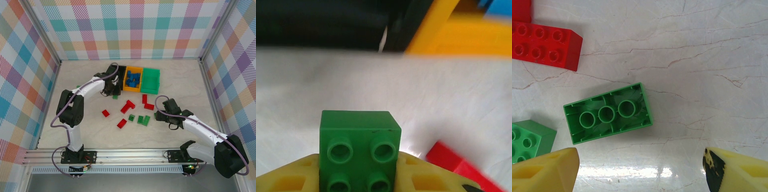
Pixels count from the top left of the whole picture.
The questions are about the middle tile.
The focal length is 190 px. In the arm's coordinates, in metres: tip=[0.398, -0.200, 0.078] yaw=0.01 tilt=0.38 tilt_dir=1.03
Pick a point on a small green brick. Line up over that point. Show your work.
Small green brick: at (359, 162)
Going straight down, the gripper lands at: (357, 164)
Error right in the picture ≈ -0.002 m
Error up in the picture ≈ 0.009 m
Picture right, in the arm's axes = (cos(yaw), sin(yaw)) = (cos(0.01), sin(0.01)) = (1.000, 0.010)
Picture up, in the arm's axes = (-sin(yaw), cos(yaw)) = (-0.010, 1.000)
Move = error right · picture right + error up · picture up = -0.002 · (1.000, 0.010) + 0.009 · (-0.010, 1.000) = (-0.002, 0.009) m
Goal = tip + move = (0.398, -0.200) + (-0.002, 0.009) = (0.396, -0.191) m
Distance to move = √((-0.002)² + 0.009²) = 0.009 m
Lined up already (within 0.02 m)? 0.009 < 0.02, so yes
